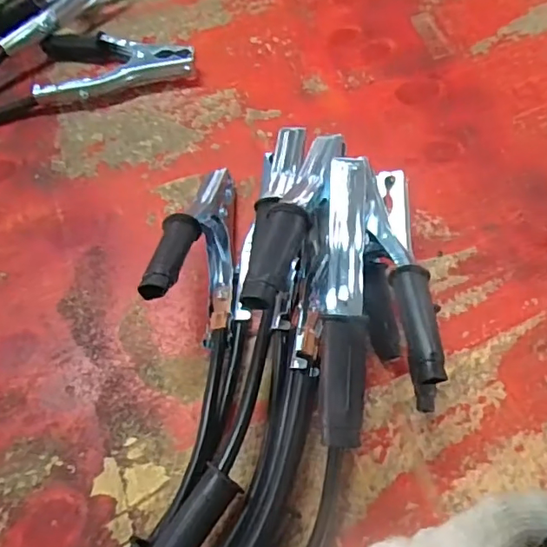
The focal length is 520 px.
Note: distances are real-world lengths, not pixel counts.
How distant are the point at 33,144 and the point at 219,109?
0.16m

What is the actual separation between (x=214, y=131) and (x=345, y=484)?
0.955ft

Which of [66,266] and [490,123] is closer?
[66,266]

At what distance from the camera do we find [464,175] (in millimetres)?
407

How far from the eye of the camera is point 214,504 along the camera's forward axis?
0.27m

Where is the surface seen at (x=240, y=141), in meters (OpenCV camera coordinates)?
(-0.027, -0.110, 0.434)

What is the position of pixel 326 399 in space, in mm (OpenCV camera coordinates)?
(25, 58, 241)

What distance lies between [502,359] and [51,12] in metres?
0.48

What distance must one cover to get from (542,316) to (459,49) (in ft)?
0.86

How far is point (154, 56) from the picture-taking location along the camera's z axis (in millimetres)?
451

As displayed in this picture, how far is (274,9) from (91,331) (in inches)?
13.98

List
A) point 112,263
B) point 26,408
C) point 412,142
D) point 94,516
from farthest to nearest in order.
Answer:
1. point 412,142
2. point 112,263
3. point 26,408
4. point 94,516

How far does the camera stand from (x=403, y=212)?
1.065ft

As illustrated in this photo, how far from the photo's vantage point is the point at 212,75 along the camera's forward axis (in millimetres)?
468

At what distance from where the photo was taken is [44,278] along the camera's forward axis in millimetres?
382

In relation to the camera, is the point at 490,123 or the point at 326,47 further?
the point at 326,47

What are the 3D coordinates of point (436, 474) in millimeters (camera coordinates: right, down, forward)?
(95, 117, 306)

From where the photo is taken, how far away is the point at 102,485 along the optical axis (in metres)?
0.31

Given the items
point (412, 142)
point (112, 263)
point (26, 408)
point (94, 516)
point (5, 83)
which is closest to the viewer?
point (94, 516)

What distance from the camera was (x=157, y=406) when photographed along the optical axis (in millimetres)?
331

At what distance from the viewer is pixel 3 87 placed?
482mm

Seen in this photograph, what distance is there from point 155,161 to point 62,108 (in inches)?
4.43

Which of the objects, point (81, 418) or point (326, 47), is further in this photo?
point (326, 47)
